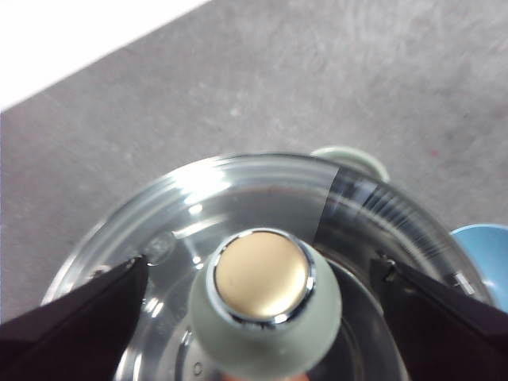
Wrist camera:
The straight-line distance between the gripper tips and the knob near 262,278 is 1.8 centimetres.
